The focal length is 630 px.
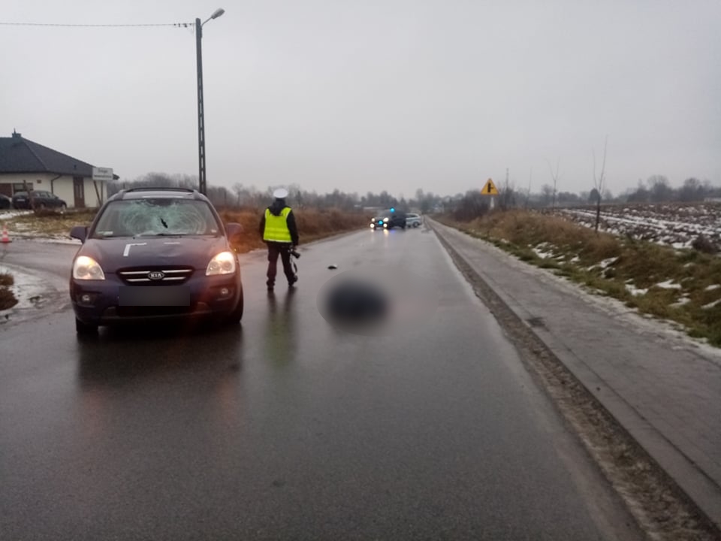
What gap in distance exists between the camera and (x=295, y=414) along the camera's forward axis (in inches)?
197

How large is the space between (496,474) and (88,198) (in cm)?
5315

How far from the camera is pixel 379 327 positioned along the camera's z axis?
8742 millimetres

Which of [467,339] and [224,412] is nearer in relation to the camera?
[224,412]

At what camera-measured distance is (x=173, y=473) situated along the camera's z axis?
3.89 meters

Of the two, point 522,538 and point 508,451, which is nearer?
point 522,538

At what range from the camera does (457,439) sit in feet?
14.8

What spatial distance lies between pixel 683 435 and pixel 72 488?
3983 mm

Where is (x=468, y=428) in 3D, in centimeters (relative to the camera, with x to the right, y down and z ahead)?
(80, 118, 473)

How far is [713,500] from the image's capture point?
3.47 m

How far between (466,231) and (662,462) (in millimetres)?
42869

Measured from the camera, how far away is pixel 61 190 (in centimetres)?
4666

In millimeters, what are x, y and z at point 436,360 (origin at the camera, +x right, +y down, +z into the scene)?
(820, 966, 6820)

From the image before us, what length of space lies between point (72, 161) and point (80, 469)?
52694 millimetres

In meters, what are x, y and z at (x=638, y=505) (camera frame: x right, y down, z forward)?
(1.57, 1.33, 3.59)

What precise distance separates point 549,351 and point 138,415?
4447 mm

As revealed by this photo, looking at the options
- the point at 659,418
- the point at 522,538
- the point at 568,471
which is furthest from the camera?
the point at 659,418

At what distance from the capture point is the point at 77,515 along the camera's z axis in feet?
11.1

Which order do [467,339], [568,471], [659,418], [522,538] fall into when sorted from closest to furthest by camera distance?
[522,538]
[568,471]
[659,418]
[467,339]

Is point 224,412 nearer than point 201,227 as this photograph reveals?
Yes

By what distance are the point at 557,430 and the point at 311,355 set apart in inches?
117

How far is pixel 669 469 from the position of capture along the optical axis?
386 centimetres

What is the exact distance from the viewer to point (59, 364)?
644 centimetres
